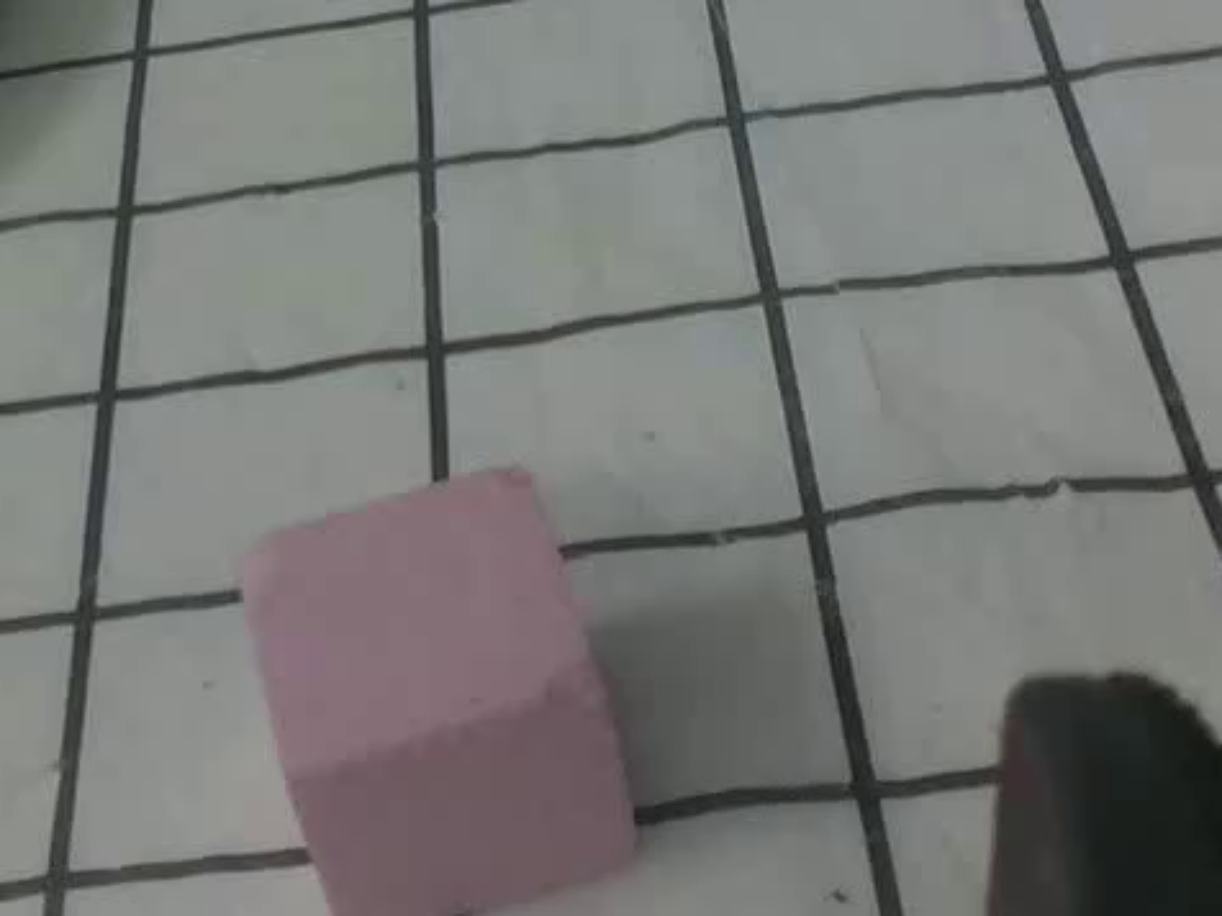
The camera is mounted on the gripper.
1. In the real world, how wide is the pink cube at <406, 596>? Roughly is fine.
0.03 meters
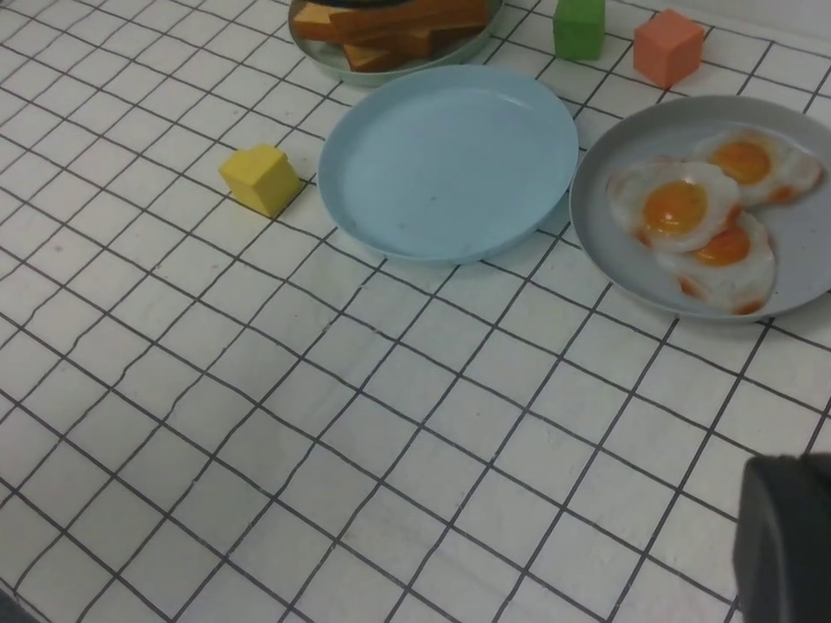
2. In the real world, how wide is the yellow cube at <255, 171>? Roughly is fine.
0.05 meters
